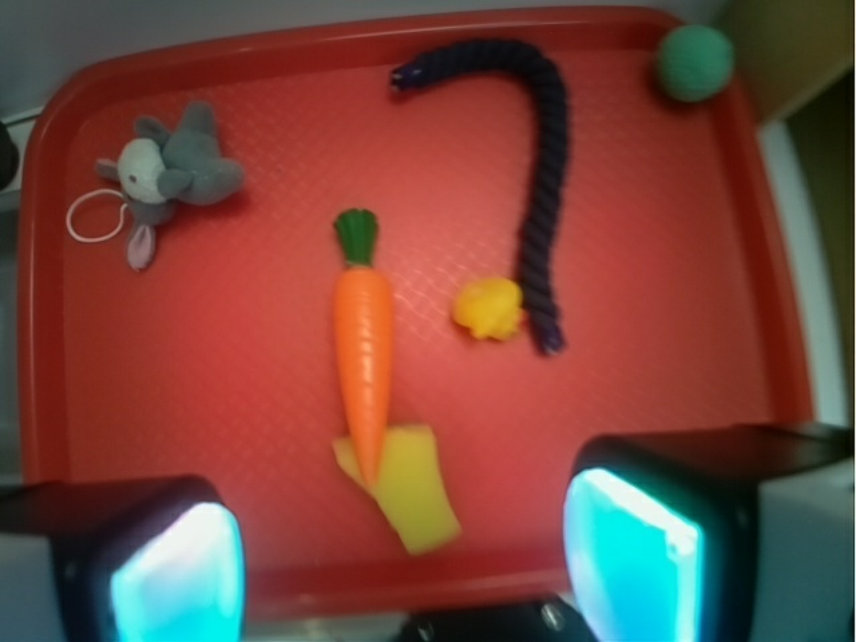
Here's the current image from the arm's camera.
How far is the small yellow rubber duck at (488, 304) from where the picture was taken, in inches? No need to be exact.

approximately 8 inches

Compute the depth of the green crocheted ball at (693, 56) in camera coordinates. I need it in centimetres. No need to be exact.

approximately 21 centimetres

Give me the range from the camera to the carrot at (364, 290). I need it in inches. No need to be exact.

approximately 8 inches

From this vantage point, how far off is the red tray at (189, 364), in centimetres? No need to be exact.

approximately 22 centimetres

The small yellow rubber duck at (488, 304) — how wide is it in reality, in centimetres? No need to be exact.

approximately 3 centimetres

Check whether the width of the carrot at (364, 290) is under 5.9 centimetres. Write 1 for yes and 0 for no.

1

